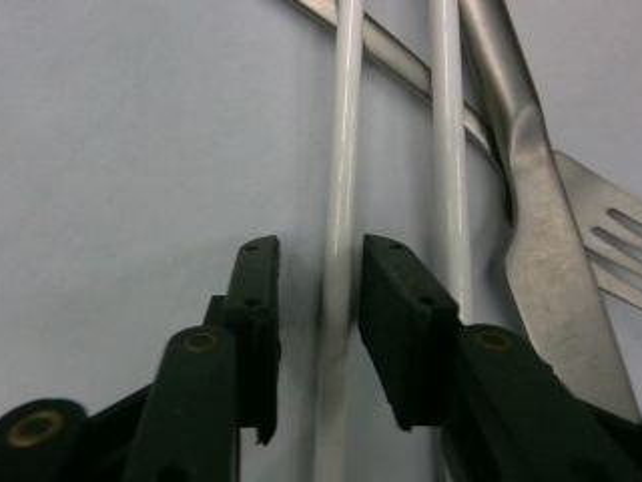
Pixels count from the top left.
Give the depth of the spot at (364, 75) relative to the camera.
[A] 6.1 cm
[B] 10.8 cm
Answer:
[B] 10.8 cm
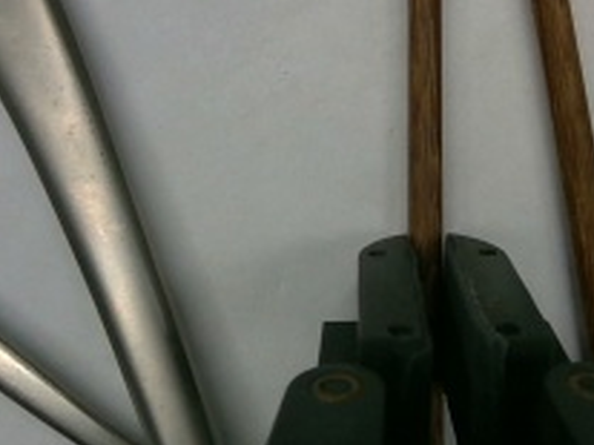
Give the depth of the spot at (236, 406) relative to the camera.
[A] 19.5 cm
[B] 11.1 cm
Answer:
[B] 11.1 cm
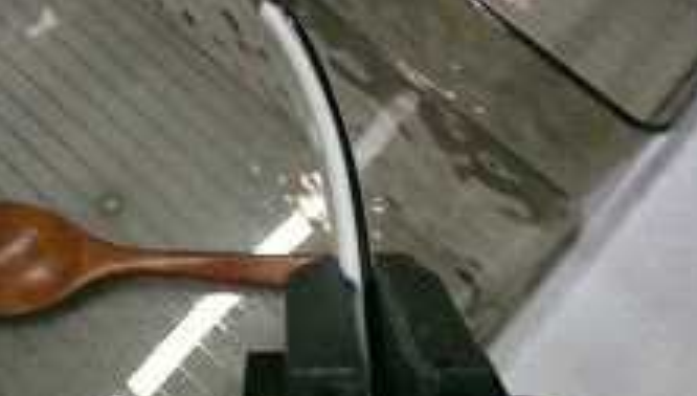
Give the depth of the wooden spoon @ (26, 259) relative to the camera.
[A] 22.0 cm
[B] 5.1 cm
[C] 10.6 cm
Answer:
[A] 22.0 cm
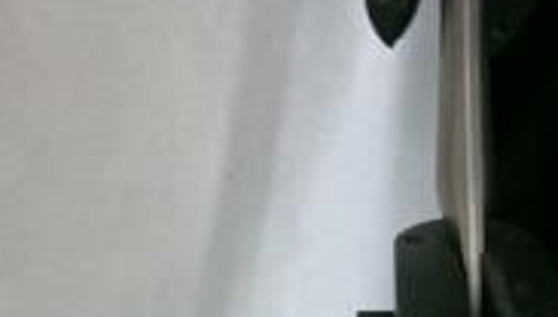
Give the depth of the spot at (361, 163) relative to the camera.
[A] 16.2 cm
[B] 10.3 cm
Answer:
[A] 16.2 cm
